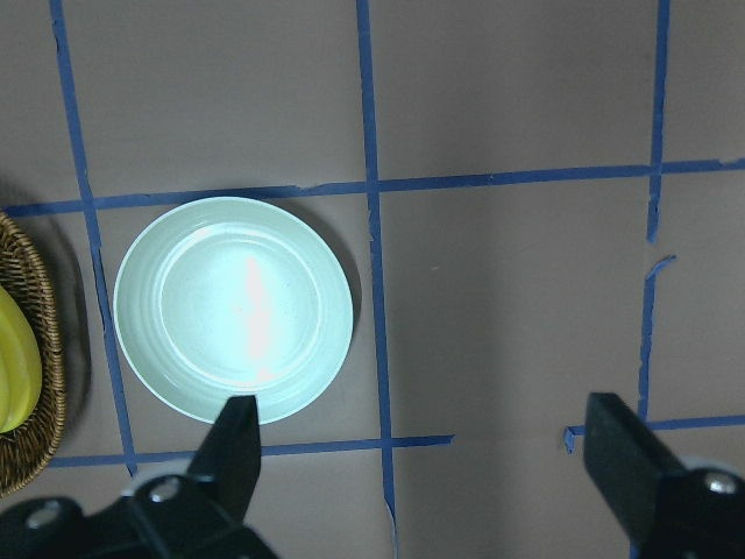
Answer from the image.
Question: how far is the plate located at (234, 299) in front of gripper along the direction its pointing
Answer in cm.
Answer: Around 30 cm.

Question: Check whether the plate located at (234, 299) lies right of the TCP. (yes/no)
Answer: No.

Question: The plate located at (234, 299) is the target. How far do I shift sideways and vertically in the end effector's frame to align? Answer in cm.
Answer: 15 cm to the left; 4 cm down.

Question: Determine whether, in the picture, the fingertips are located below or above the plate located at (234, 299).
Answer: Below.

